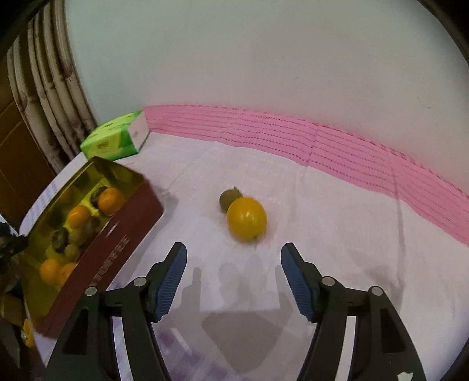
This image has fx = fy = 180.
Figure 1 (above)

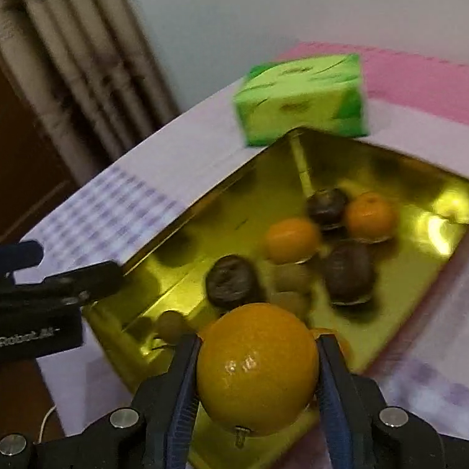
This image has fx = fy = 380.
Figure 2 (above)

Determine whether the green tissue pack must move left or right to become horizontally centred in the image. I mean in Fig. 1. Right.
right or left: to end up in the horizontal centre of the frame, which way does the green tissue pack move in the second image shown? Left.
